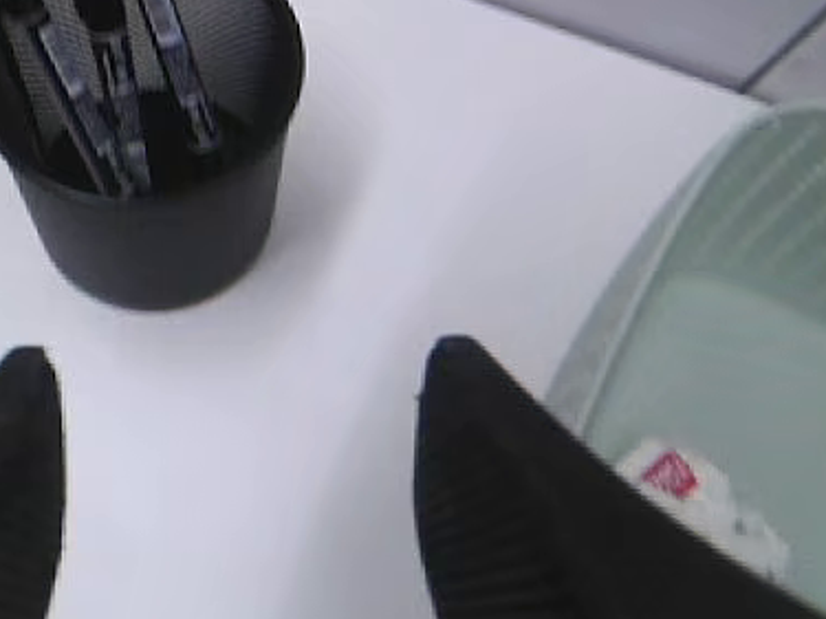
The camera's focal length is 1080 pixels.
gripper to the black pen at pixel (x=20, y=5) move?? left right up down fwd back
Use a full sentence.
To touch the black pen at pixel (x=20, y=5), the robot must shift its gripper 5.2 centimetres left, 0.7 centimetres up and 15.9 centimetres forward.

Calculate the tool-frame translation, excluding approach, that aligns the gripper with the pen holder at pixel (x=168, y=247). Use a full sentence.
Aligning the claw with the pen holder at pixel (x=168, y=247) in the gripper's frame takes 1.8 centimetres left and 5.5 centimetres down.

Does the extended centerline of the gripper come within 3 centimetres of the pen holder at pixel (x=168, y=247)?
no

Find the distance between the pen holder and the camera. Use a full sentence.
Measured from the camera, the pen holder is 28.0 centimetres away.

